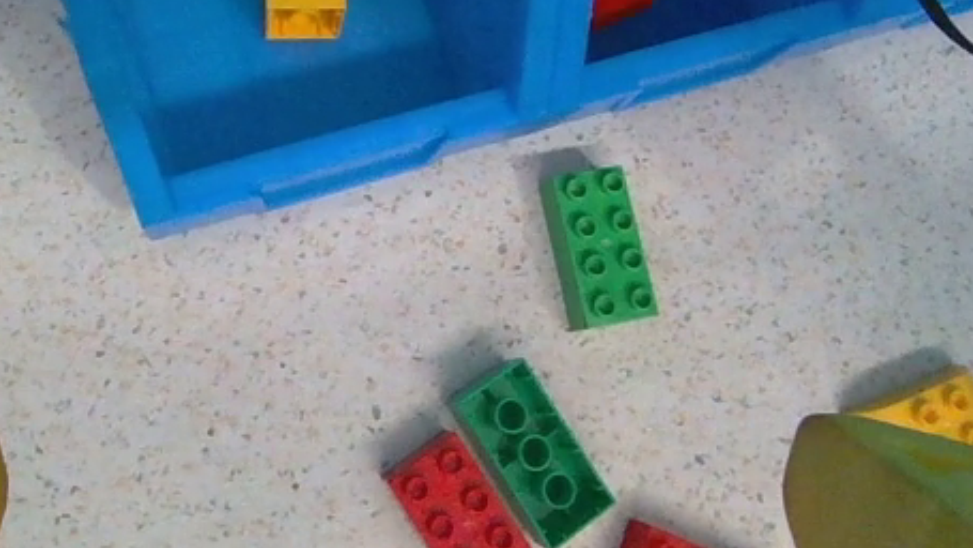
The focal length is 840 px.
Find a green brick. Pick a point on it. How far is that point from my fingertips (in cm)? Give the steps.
Where the fingertips would meet: pixel (389, 459), depth ≈ 9.3 cm
Green brick: pixel (529, 448), depth ≈ 32.1 cm
Ahead = object depth − fingertip depth = 32.1 − 9.3 = 22.8 cm
Right of the fingertips ≈ 5.7 cm
Down from the fingertips ≈ 8.0 cm
Distance = √(ahead² + right² + down²) = √(22.8² + 5.7² + 8.0²) = 24.8 cm
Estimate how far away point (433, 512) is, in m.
0.305
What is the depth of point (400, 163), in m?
0.323
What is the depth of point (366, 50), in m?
0.365
